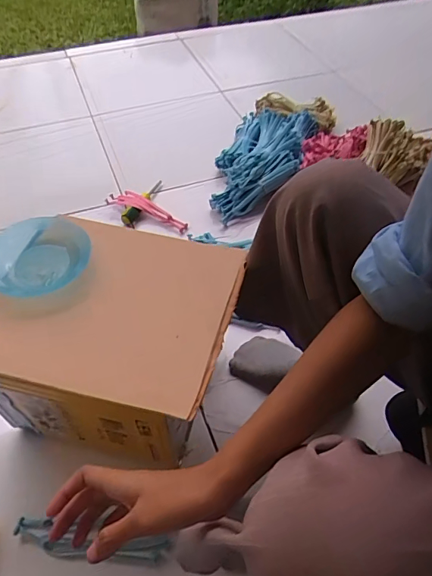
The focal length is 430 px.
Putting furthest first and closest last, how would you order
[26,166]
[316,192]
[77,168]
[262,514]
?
[77,168] > [26,166] > [316,192] > [262,514]

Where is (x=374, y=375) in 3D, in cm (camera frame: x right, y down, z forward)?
(13.5, 7.5, 36.8)

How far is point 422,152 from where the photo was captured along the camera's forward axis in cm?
78.4

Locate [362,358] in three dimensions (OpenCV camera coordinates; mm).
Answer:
(122, 59, 359)

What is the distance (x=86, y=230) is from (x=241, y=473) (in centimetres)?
35.8

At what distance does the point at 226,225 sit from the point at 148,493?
0.659 meters

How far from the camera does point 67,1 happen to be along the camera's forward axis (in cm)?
221.7

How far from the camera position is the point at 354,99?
1.901m

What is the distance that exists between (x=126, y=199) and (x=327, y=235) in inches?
24.87

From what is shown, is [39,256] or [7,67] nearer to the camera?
[39,256]

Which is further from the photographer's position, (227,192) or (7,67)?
(7,67)

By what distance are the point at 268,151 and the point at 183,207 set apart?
9.25 inches

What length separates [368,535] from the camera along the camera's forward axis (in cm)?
22.7

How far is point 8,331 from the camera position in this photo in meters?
0.476

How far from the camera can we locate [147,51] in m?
1.409

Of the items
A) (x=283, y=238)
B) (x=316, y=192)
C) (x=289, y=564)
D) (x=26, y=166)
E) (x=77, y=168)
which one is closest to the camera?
(x=289, y=564)

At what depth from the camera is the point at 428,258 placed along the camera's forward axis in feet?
1.006

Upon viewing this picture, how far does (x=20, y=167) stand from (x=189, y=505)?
47.00 inches

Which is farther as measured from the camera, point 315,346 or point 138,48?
point 138,48

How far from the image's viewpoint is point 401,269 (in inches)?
12.72

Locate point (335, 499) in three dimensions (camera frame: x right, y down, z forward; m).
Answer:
(0.065, 0.116, 0.235)

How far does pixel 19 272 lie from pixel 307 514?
43.8 centimetres

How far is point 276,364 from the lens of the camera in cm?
69.5
